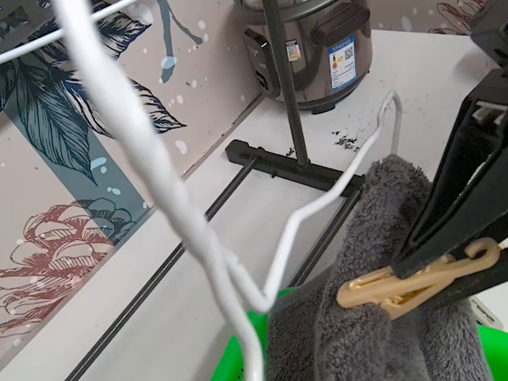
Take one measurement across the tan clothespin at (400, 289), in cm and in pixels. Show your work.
Physical size ≈ 6.9 cm
Opposite edges: (345, 308), (500, 256)
Size in pixels = √((500 − 345)² + (308 − 256)²) = 163 px
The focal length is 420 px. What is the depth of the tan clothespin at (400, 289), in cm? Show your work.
Distance from the camera = focal length × physical size / size in pixels = 420 × 6.9 / 163 = 17.8 cm
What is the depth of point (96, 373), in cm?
54.6
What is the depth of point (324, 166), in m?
0.60
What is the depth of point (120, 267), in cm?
65.5
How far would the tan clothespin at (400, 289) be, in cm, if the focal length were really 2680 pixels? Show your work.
Distance from the camera = focal length × physical size / size in pixels = 2680 × 6.9 / 163 = 113.4 cm
